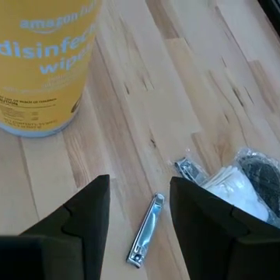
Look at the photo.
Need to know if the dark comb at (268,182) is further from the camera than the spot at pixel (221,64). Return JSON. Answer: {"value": false}
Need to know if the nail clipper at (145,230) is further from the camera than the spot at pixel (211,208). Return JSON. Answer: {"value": true}
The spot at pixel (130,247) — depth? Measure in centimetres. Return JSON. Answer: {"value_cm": 25.6}
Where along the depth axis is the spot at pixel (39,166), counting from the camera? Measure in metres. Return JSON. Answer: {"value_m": 0.256}
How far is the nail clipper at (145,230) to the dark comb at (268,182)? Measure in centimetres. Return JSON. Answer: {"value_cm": 17.1}
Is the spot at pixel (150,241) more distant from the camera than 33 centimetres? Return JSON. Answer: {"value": false}
